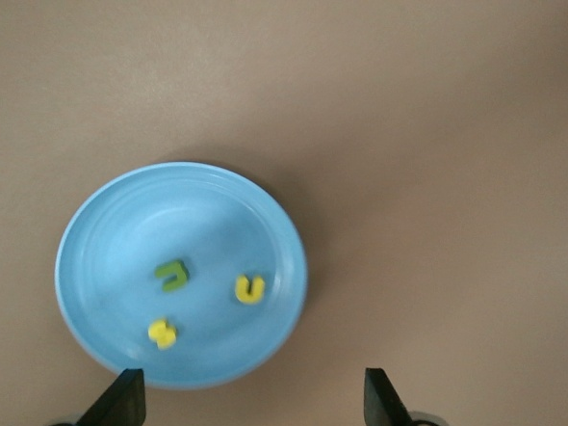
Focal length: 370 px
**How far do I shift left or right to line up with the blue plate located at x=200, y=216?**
Left: 0.055 m

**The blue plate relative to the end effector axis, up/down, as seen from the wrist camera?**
Up: 0.065 m

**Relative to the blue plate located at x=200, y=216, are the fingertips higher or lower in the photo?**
Lower

